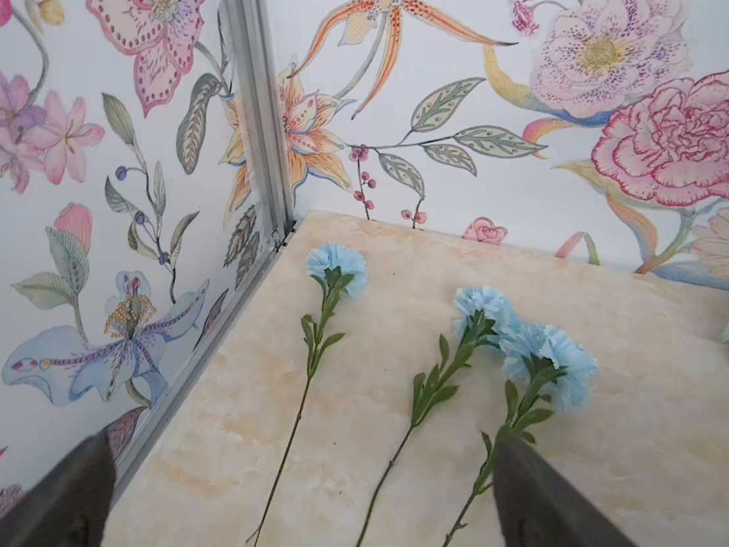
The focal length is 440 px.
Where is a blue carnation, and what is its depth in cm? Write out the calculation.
Location: (333, 255)
Edge pixels: (312, 250), (366, 281)
Span in pixels = sqrt((366 - 312)^2 + (281 - 250)^2) = 62 px
Real span ≈ 6.6 cm
Depth = focal length * real span / span in pixels = 440 * 6.6 / 62 = 46.8 cm
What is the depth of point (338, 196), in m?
0.60
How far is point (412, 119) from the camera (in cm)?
50.3
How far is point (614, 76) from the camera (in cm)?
40.1
